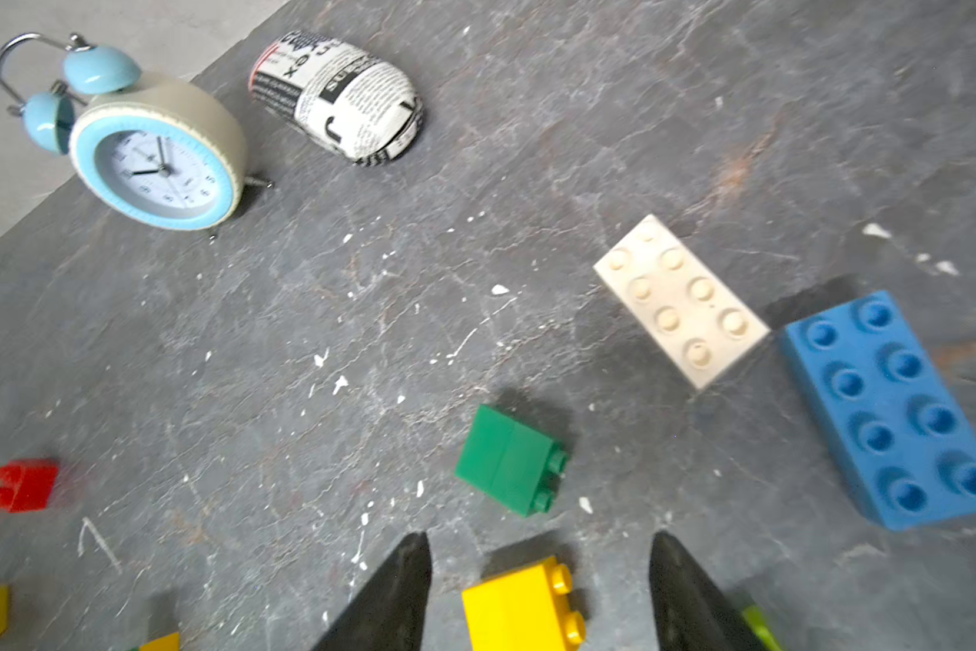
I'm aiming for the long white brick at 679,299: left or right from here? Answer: right
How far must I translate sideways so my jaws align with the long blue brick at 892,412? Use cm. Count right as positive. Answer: 10.6
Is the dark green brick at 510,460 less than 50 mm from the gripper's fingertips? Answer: No.
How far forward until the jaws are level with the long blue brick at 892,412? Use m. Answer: 0.036
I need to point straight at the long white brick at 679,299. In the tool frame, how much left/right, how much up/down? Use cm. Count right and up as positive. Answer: (5.1, 2.8)
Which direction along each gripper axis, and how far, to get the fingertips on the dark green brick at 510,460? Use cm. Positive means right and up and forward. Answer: (-1.5, -3.5, 6.4)
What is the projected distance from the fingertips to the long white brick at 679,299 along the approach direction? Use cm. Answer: 7.9
